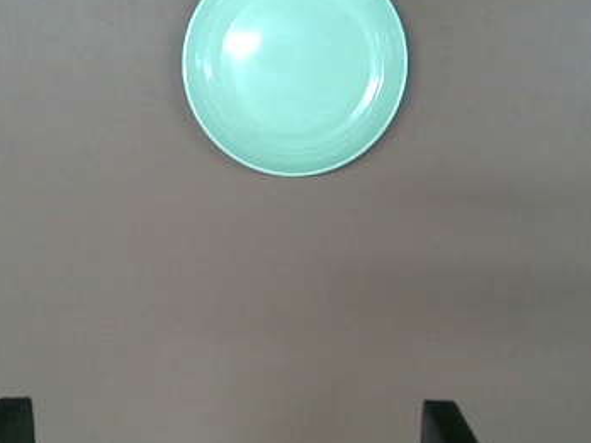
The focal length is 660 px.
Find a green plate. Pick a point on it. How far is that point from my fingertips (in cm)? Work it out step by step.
Where the fingertips would meet: at (227, 437), depth: about 16.4 cm
Green plate: at (298, 60), depth: about 60.6 cm
Forward = object depth - fingertip depth = 60.6 - 16.4 = 44.2 cm
Right of the fingertips: about 3.7 cm
Down from the fingertips: about -18.1 cm
Total distance = sqrt(forward^2 + right^2 + down^2) = sqrt(44.2^2 + 3.7^2 + (-18.1)^2) = 47.9 cm
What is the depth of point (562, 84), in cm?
60.1
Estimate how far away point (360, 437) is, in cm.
66.2
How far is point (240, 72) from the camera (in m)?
0.611
